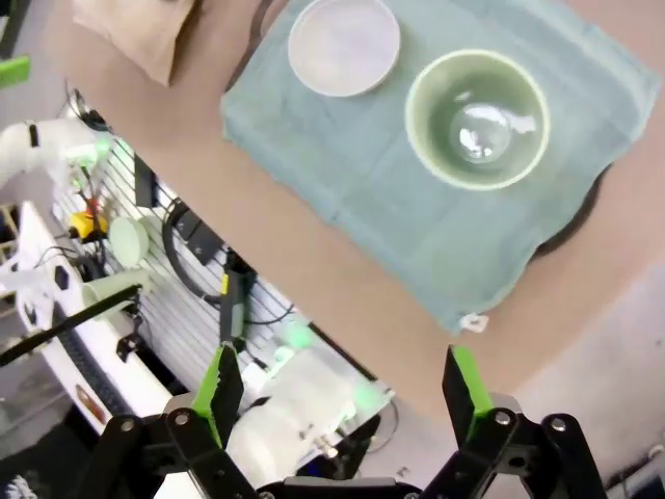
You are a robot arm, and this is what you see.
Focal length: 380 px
[request] How far is the point at column 393, row 371 to the point at column 128, row 218 in cm?
[reply] approximately 63.0 centimeters
[request] How far is the point at column 238, row 110 to the point at column 482, row 477 in cm?
[reply] approximately 44.2 centimeters
[request] How far is the point at column 513, row 251 to the point at column 269, row 332 in cm?
[reply] approximately 49.4 centimeters
[request] Which has the larger depth value, the point at column 513, row 251 or the point at column 499, row 432?
[reply] the point at column 513, row 251
[request] Estimate depth: the point at column 128, row 218. [cm]
[reply] approximately 72.9 centimeters
